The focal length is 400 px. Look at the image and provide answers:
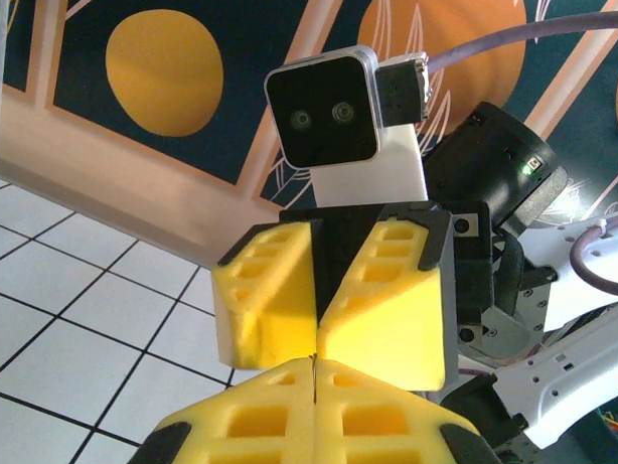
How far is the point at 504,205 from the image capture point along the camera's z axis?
218 mm

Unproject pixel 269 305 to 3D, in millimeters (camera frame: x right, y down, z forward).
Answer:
(-12, 21, 116)

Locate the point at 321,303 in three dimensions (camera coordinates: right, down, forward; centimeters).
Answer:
(0.5, 2.9, 16.1)

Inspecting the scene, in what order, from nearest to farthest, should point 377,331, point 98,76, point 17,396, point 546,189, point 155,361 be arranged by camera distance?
point 377,331, point 546,189, point 17,396, point 155,361, point 98,76

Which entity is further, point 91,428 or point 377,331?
point 91,428

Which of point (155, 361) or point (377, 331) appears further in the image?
point (155, 361)

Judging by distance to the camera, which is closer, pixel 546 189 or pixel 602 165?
pixel 546 189

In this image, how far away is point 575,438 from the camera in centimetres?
58.3

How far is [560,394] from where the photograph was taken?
0.344m

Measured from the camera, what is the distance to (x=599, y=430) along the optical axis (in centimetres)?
55.1

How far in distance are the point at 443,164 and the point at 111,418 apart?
14.07 inches

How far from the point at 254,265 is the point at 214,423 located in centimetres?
6.9

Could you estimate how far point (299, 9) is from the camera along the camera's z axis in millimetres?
537

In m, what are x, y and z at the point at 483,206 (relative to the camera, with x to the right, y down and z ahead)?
(0.071, -0.010, 0.162)

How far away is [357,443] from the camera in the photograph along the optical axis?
59mm

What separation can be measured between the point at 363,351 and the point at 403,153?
0.098 metres

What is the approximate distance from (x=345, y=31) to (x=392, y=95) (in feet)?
1.467

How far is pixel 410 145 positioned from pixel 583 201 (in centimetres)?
59.8

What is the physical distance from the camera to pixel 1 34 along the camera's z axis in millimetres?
569

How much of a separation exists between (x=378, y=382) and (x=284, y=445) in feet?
0.086

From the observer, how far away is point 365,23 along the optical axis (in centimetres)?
54.0

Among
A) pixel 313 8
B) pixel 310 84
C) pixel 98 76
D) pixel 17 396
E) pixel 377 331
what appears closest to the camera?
pixel 377 331

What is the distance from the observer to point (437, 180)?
0.225m
